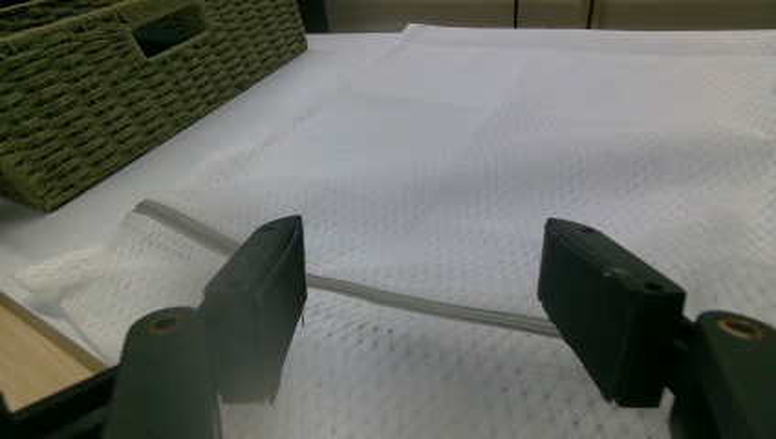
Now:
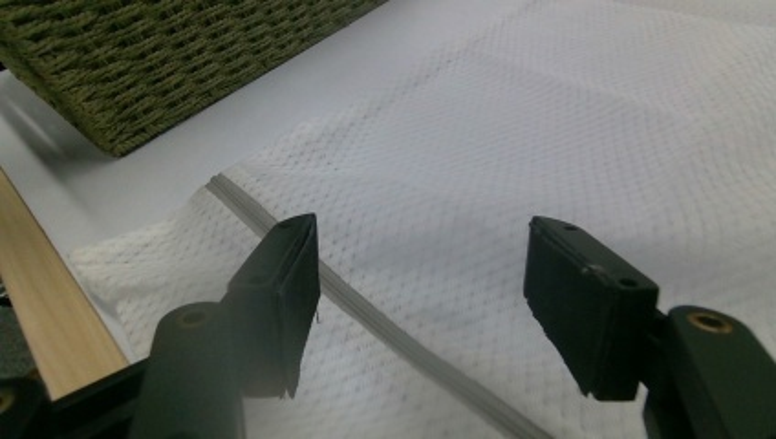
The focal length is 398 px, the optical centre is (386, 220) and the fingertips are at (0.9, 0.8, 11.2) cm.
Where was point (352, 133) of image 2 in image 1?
[253, 158]
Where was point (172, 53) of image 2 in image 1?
[94, 121]
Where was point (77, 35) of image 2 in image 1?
[8, 111]
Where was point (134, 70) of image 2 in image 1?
[60, 136]
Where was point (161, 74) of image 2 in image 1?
[85, 137]
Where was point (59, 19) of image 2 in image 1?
out of view
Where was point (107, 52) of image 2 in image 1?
[34, 123]
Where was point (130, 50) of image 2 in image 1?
[56, 120]
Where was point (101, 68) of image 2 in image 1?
[30, 136]
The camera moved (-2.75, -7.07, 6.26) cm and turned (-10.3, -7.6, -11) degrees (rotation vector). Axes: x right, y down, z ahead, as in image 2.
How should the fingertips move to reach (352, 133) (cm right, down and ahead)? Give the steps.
In image 1: (253, 158)
Lens distortion: small
Corrected for the turn = (253, 158) rotated by (10.3, 7.6, 11) degrees = (325, 65)
Parallax in y = 65 - 133 = -68 px
Pixels from centre = 65 - 220 = -155 px
Depth = (focal length · move down - pixels from centre · move ahead) / parallax = (398 · (-7.07) - (-155) · 6.26) / (-68) = (-2813.86 - (-970.3)) / (-68) = -1843.56 / (-68) = 27.1 cm
Right of the camera = (x - centre x) · depth / focal length = (352 - 386) · 27.1 / 398 = -2.3 cm
Down from the camera = (y - centre y) · depth / focal length = (133 - 220) · 27.1 / 398 = -5.9 cm
From the fingertips = (right, down, depth) - fingertips = (-2.3, -5.9, 27.1) - (0.9, 0.8, 11.2) = (-3.2, -6.7, 15.9) cm
Between the fingers? no
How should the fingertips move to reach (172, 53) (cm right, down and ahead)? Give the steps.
In image 1: (94, 121)
Lens distortion: small
Corrected for the turn = (94, 121) rotated by (10.3, 7.6, 11) degrees = (181, 3)
Parallax in y = 3 - 53 = -50 px
Pixels from centre = 3 - 220 = -217 px
Depth = (focal length · move down - pixels from centre · move ahead) / parallax = (398 · (-7.07) - (-217) · 6.26) / (-50) = (-2813.86 - (-1358.42)) / (-50) = -1455.44 / (-50) = 29.1 cm
Right of the camera = (x - centre x) · depth / focal length = (172 - 386) · 29.1 / 398 = -15.6 cm
Down from the camera = (y - centre y) · depth / focal length = (53 - 220) · 29.1 / 398 = -12.2 cm
From the fingertips = (right, down, depth) - fingertips = (-15.6, -12.2, 29.1) - (0.9, 0.8, 11.2) = (-16.5, -13.0, 17.9) cm
Between the fingers? no
